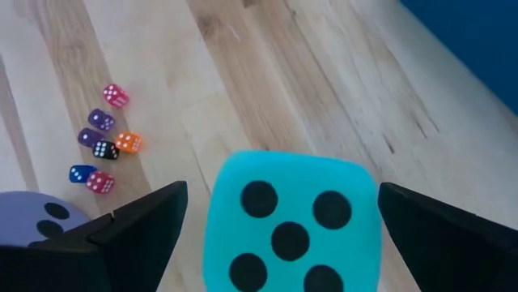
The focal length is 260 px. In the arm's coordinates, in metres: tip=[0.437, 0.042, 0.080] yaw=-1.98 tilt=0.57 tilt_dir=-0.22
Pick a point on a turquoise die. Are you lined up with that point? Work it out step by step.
Turquoise die: at (290, 223)
Going straight down, the gripper lands at: (285, 192)
Offset right in the picture ≈ 0.002 m
Offset up in the picture ≈ -0.013 m
Picture right, in the arm's axes = (cos(yaw), sin(yaw)) = (cos(-1.98), sin(-1.98)) = (-0.398, -0.917)
Picture up, in the arm's axes = (-sin(yaw), cos(yaw)) = (0.917, -0.398)
Move = offset right × picture right + offset up × picture up = 0.002 × (-0.398, -0.917) + (-0.013) × (0.917, -0.398) = (-0.013, 0.003) m
Goal = tip + move = (0.437, 0.042) + (-0.013, 0.003) = (0.424, 0.045) m
Distance to move = √((-0.013)² + 0.003²) = 0.013 m
Lined up (within 0.02 m)? 0.013 < 0.02, so yes
